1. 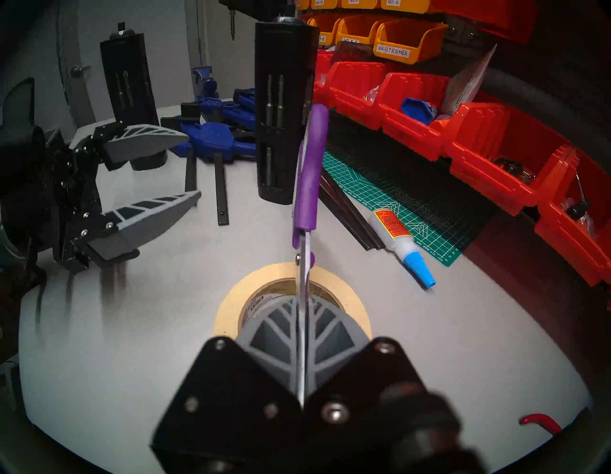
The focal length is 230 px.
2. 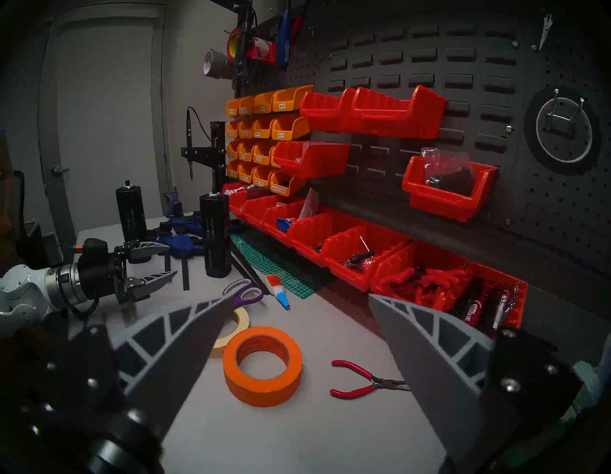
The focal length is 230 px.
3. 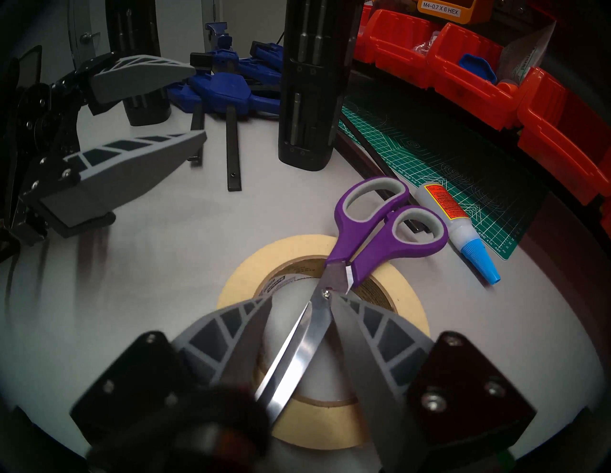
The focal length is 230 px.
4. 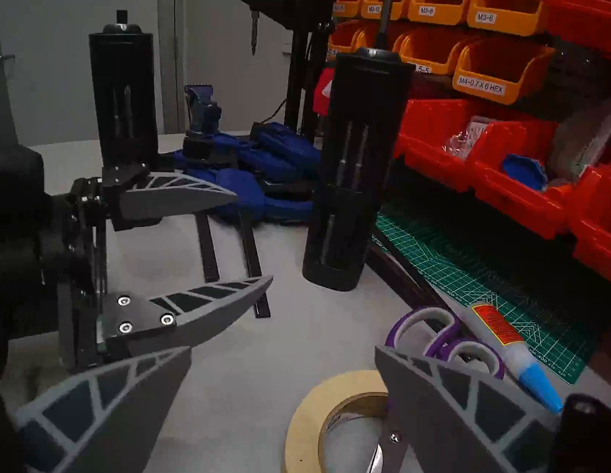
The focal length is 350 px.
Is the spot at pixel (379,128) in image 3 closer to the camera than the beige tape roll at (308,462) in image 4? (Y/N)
N
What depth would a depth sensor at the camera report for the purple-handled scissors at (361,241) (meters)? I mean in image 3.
~0.14 metres
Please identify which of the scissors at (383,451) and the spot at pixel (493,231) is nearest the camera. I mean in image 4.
The scissors at (383,451)
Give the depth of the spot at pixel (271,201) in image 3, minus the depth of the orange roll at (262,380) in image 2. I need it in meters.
-0.08 metres
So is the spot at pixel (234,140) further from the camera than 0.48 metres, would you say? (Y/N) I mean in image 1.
N
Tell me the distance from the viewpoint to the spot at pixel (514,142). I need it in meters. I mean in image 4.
~0.33 metres
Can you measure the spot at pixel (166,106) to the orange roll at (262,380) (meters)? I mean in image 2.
~2.48 metres
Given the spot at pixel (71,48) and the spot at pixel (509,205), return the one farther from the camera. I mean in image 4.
The spot at pixel (71,48)
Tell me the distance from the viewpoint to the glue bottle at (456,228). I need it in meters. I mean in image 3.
~0.19 metres
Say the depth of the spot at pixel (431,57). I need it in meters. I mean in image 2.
~0.37 metres
